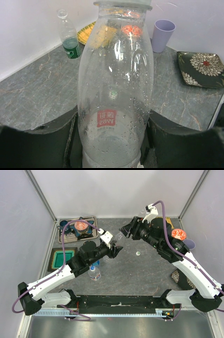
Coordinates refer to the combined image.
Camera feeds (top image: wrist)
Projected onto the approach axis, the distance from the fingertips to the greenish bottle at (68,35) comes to 35.5 cm.
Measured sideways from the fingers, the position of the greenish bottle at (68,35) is 15.9 cm to the left.
